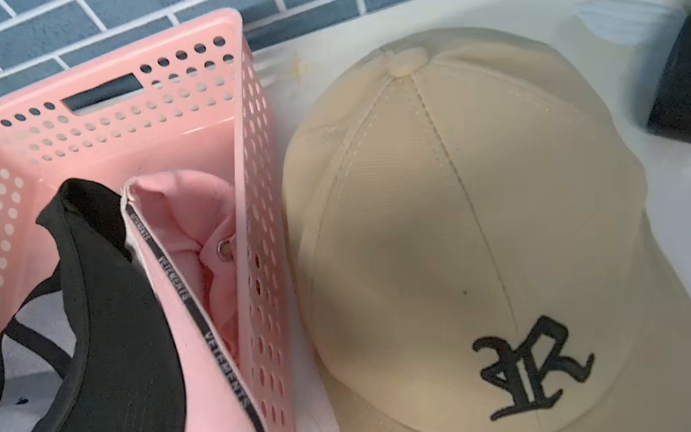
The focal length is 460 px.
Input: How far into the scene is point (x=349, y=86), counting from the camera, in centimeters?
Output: 22.8
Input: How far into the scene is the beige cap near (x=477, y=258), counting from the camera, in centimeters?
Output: 20.4
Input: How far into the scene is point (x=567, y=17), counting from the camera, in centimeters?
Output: 36.3
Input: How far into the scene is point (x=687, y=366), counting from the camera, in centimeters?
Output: 24.7
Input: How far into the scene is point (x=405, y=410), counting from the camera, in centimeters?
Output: 21.8
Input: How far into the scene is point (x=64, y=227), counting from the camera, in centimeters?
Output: 20.4
